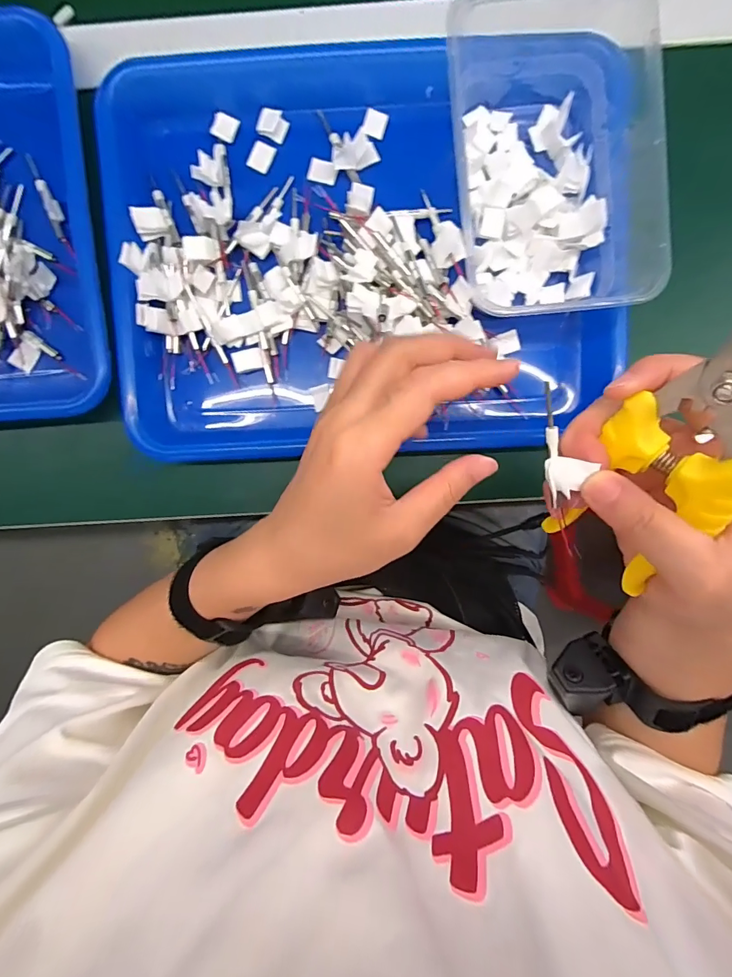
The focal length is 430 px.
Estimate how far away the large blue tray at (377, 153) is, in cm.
27.4
